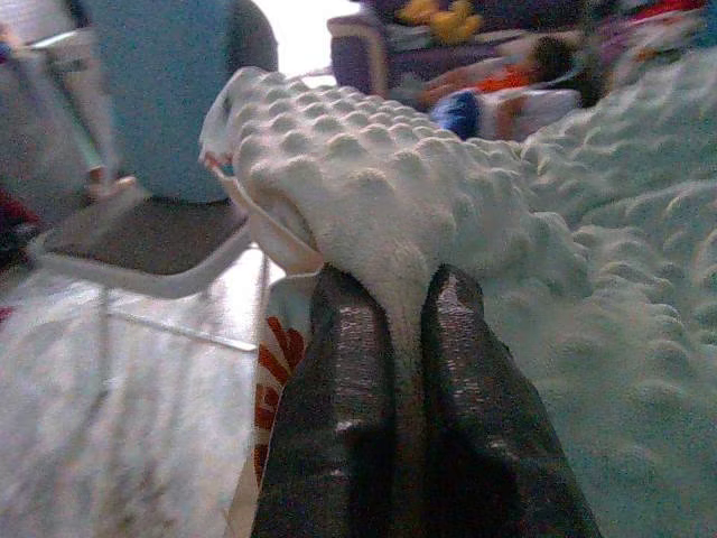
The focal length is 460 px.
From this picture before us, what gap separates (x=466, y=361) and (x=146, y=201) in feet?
3.205

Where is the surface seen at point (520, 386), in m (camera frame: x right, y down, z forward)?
(0.022, 0.016, 0.063)

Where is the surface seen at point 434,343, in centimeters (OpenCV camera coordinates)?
(1.0, 1.1, 6.8)

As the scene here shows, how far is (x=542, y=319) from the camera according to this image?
10.5cm

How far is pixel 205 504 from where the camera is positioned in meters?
0.846

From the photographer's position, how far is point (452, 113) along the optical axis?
1.206 meters

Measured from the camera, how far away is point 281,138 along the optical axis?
0.408ft

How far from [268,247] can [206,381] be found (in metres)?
1.035

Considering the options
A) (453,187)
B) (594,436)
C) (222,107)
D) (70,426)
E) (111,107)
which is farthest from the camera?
(70,426)

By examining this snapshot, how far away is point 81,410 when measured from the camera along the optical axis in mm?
1018

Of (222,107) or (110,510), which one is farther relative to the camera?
(110,510)

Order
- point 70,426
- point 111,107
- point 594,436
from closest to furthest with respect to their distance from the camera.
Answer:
point 594,436
point 111,107
point 70,426

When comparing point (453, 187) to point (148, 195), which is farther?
point (148, 195)

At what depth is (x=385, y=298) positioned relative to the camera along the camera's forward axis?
2.97 inches

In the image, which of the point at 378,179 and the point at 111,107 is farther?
the point at 111,107

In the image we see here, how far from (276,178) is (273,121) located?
0.040 metres

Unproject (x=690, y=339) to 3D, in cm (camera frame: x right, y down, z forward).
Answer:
(7.1, 1.4, 10.0)

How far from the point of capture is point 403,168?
103 millimetres

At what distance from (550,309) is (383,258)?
0.052 meters

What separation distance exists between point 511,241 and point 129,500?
0.990m

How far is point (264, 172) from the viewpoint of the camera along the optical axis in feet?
0.361

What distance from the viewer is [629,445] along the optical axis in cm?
7.8
